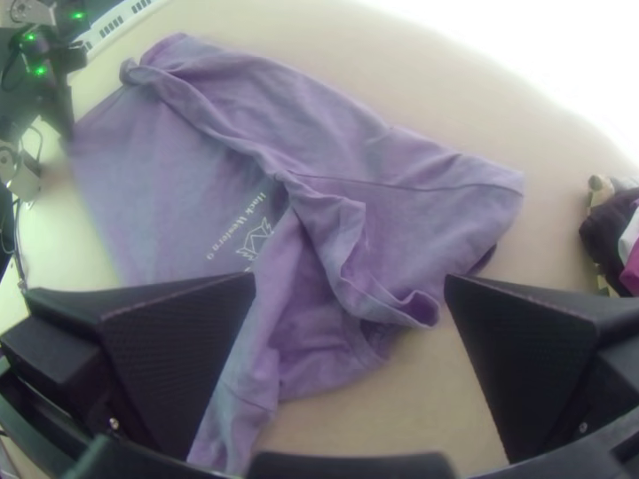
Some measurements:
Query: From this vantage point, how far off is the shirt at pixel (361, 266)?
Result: Roughly 25.7 centimeters.
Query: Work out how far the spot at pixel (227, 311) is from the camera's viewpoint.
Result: It's about 9.1 centimeters away.
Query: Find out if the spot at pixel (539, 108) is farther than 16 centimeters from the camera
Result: yes
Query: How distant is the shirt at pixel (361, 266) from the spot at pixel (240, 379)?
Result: Just about 13.6 centimeters.
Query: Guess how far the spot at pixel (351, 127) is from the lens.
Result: Close to 31.4 centimeters.
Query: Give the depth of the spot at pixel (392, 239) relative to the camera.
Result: I'd estimate 26.6 centimeters.
